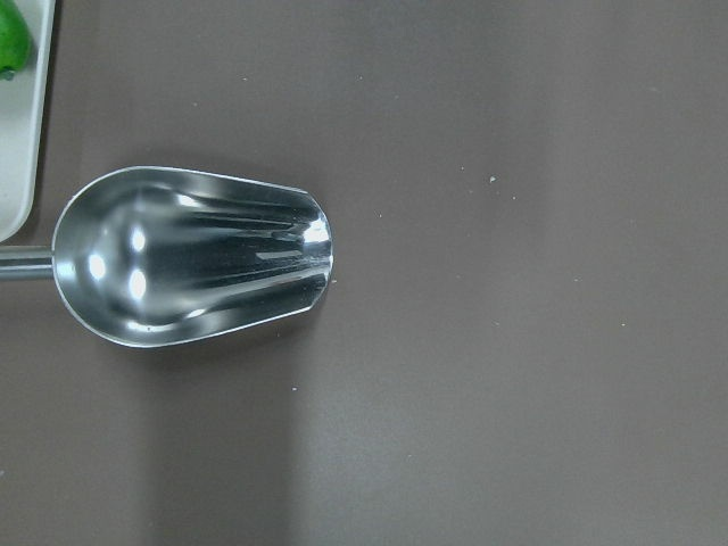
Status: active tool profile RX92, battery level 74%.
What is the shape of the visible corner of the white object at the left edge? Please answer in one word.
Rounded
Checking: how far is pixel (107, 309) from the metal scoop at (195, 257)? A rough figure will do. Write numbers in words.
six centimetres
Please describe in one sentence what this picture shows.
A shiny metal scoop lies on a dark brownish-grey surface, beside a partly visible white tray holding a green item.
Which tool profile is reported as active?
The active tool profile is RX92.
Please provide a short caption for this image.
Metal scoop on a dark surface
